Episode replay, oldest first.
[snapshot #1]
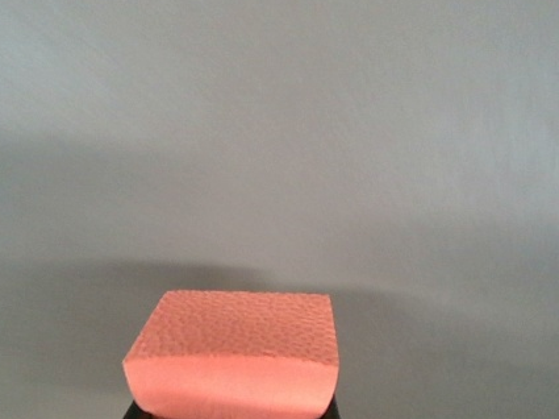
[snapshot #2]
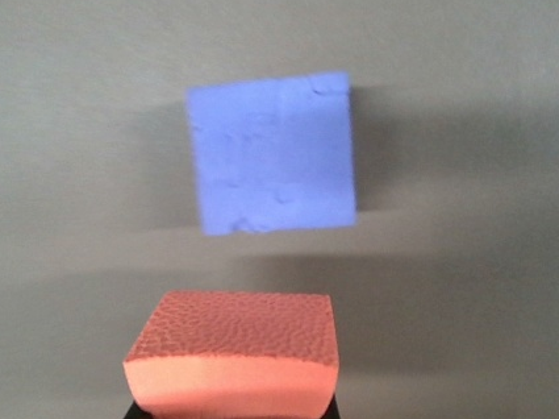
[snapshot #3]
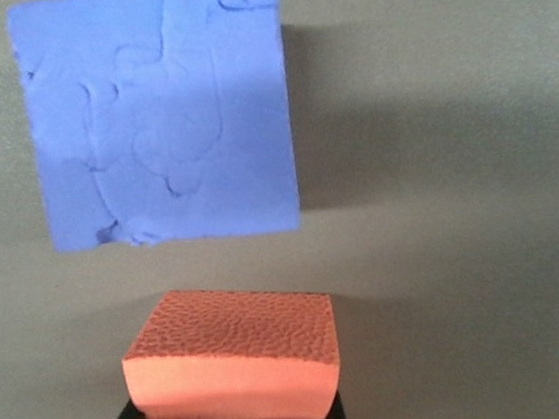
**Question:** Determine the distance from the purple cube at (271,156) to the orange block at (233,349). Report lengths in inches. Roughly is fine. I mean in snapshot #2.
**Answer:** I get 3 in.

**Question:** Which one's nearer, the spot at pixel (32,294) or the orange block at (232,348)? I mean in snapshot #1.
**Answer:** The orange block at (232,348), by the look of it.

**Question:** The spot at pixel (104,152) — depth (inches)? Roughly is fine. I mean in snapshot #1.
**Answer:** I'd estimate 9 in.

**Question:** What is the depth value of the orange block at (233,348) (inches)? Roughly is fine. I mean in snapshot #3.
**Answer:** Roughly 6 in from the viewpoint.

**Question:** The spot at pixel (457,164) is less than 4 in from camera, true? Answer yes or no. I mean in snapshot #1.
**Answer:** no

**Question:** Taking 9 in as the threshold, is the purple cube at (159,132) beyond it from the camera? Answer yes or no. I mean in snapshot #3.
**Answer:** no

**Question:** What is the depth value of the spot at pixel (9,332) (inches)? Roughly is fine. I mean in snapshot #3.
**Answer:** It's roughly 7 in from the lens.

